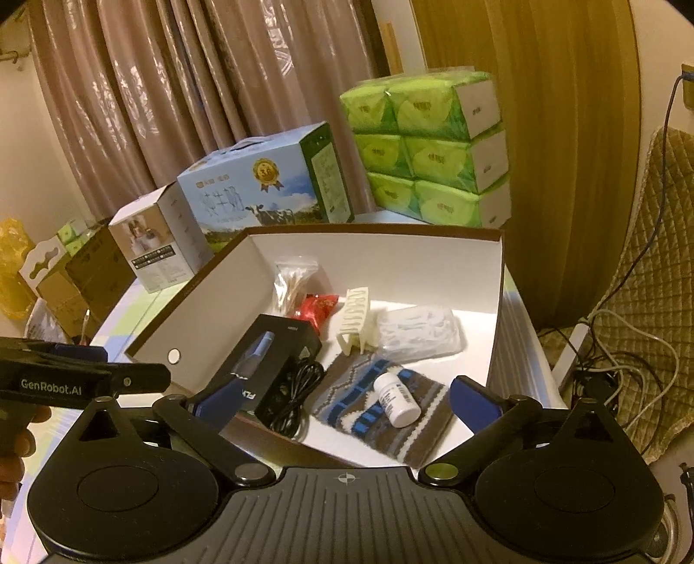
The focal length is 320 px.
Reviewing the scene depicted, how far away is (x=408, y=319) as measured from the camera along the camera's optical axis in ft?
1.171

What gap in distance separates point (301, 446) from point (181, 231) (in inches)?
22.22

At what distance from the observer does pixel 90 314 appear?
99.8 centimetres

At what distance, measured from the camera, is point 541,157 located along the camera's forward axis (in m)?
0.514

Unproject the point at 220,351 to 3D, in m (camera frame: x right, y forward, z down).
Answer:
(-0.172, 0.422, 0.069)

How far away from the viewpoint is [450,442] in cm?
26.2

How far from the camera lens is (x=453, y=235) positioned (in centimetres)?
31.3

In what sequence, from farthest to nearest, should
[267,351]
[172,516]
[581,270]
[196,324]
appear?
[581,270] → [196,324] → [267,351] → [172,516]

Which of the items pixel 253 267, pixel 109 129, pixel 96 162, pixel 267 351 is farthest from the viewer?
pixel 96 162

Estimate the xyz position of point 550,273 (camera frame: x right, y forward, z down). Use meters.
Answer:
(0.504, 0.687, -0.067)

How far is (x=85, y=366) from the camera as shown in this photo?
0.124 meters

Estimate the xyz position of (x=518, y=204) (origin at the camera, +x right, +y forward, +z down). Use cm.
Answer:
(35.8, 58.8, -20.1)

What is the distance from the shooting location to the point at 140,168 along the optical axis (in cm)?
130.1

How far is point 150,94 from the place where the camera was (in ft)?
3.599

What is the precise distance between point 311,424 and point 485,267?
0.243m

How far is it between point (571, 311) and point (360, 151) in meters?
0.706

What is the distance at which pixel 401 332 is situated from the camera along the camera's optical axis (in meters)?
0.347

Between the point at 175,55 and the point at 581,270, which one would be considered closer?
the point at 581,270

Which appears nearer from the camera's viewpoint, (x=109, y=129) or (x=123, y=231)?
(x=123, y=231)

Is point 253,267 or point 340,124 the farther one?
point 340,124

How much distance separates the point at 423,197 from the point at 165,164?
4.561 feet

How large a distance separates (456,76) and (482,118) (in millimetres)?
69

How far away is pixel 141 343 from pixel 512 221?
2.272 feet
